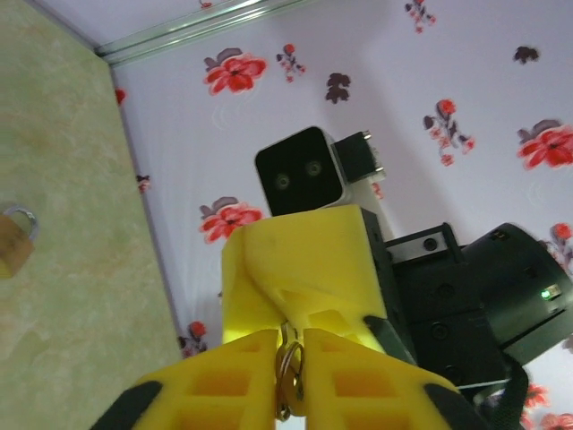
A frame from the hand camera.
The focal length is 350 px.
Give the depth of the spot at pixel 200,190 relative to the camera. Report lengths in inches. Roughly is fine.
roughly 26in

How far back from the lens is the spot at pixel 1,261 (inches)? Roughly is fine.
roughly 12in

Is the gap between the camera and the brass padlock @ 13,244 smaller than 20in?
yes

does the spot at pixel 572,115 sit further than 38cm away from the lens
yes

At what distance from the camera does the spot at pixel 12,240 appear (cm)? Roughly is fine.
roughly 32cm

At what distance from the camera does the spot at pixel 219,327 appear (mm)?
roughly 651mm

